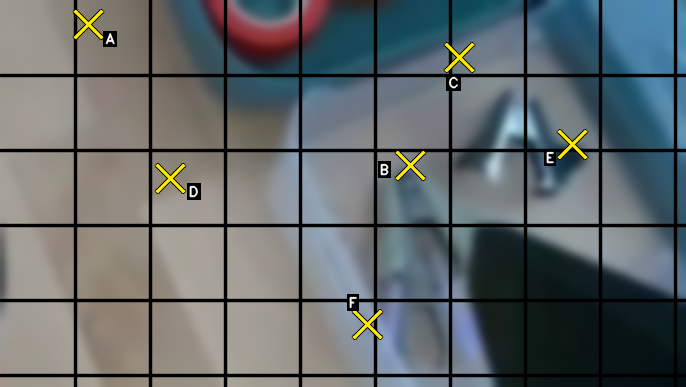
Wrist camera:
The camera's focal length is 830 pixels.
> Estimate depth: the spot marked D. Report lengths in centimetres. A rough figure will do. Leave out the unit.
39
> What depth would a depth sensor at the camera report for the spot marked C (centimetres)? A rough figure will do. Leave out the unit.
42
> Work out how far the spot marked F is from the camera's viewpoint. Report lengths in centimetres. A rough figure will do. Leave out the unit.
34
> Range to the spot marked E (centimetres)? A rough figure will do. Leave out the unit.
46
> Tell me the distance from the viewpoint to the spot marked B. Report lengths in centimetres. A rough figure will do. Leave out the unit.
43
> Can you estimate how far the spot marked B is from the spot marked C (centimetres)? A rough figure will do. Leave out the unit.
6
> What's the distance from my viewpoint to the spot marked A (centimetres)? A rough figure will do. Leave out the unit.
39
